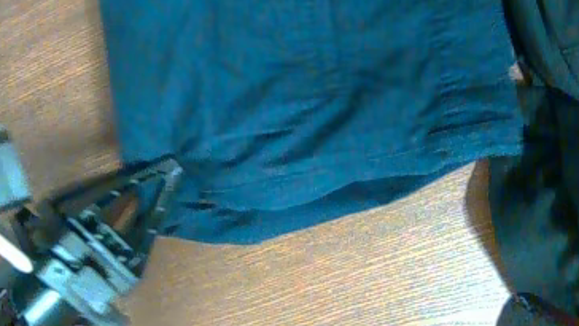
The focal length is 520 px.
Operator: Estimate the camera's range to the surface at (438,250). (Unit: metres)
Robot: It's roughly 0.354 m from the lens.
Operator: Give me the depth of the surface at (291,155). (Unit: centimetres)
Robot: Roughly 30.9 cm from the viewpoint.
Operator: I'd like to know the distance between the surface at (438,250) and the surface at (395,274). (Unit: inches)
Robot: The distance is about 1.3 in.
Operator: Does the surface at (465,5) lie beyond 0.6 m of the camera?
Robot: No
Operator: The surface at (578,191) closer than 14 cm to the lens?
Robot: No
